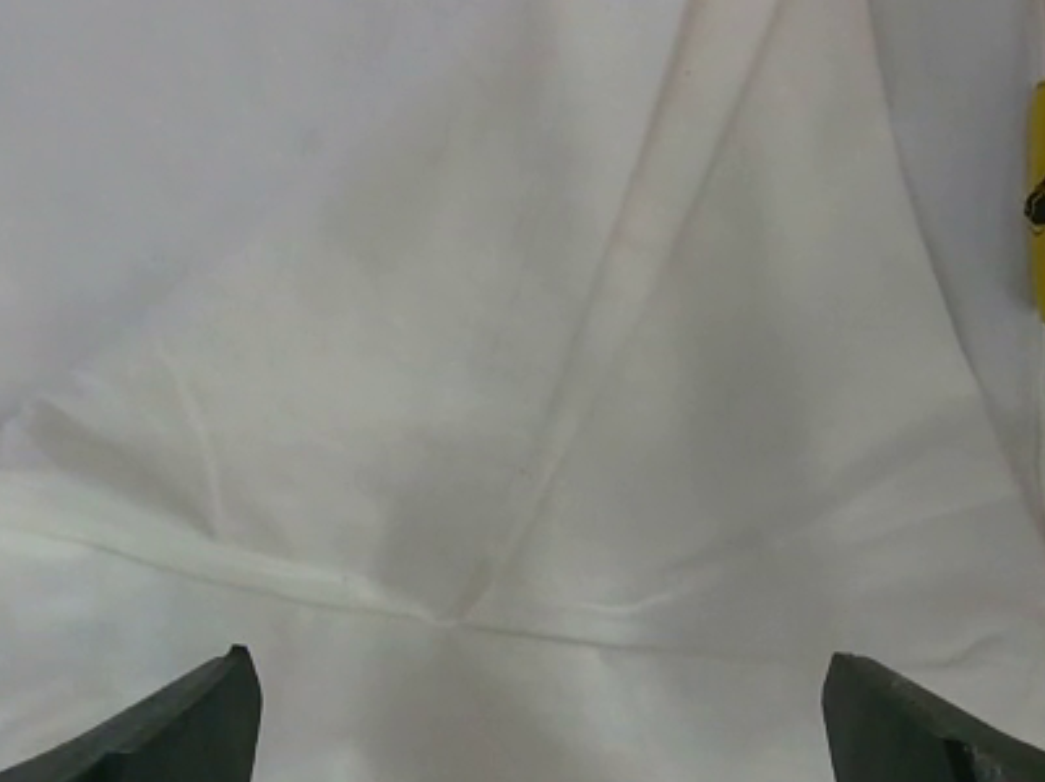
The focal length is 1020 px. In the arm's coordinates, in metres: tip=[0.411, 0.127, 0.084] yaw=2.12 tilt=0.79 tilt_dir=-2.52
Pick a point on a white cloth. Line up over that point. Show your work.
White cloth: pixel (491, 314)
Going straight down, the gripper lands at: (562, 618)
Offset right in the image ~ -0.013 m
Offset up in the image ~ 0.061 m
Image right, in the arm's axes = (cos(yaw), sin(yaw)) = (cos(2.12), sin(2.12)) = (-0.522, 0.853)
Image up, in the arm's axes = (-sin(yaw), cos(yaw)) = (-0.853, -0.522)
Move = offset right * image right + offset up * image up = -0.013 * (-0.522, 0.853) + 0.061 * (-0.853, -0.522) = (-0.045, -0.043) m
Goal = tip + move = (0.411, 0.127) + (-0.045, -0.043) = (0.366, 0.084) m
Length of the move = sqrt((-0.045)**2 + (-0.043)**2) = 0.062 m
Already lined up (within 0.02 m)? 0.062 >= 0.02, so no
